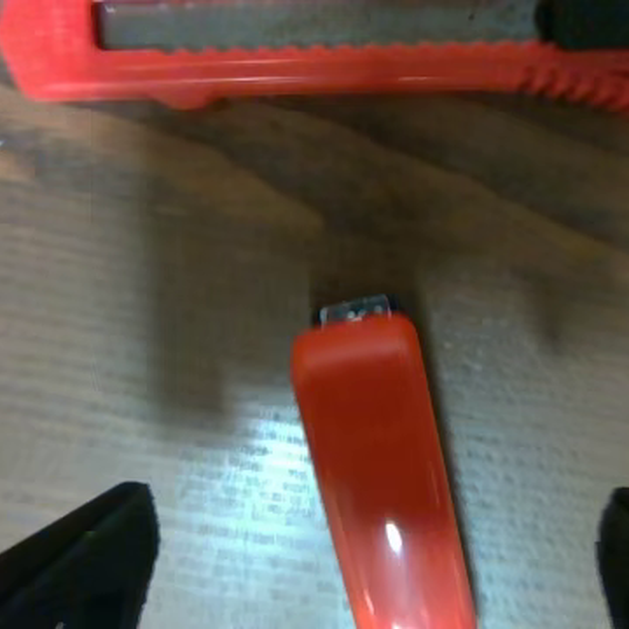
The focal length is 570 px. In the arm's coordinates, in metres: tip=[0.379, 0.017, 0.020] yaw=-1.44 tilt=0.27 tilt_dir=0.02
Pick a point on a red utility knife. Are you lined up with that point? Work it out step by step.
Red utility knife: pixel (360, 385)
Spot straight below the gripper: (369, 516)
Offset right in the picture ≈ -0.002 m
Offset up in the picture ≈ 0.026 m
Picture right, in the arm's axes = (cos(yaw), sin(yaw)) = (cos(-1.44), sin(-1.44)) = (0.130, -0.991)
Picture up, in the arm's axes = (-sin(yaw), cos(yaw)) = (0.991, 0.130)
Move = offset right · picture right + offset up · picture up = -0.002 · (0.130, -0.991) + 0.026 · (0.991, 0.130) = (0.026, 0.005) m
Target = tip + move = (0.379, 0.017) + (0.026, 0.005) = (0.405, 0.022) m
Distance to move = √(0.026² + 0.005²) = 0.026 m
Lined up (within 0.02 m)? 0.026 ≥ 0.02, so no
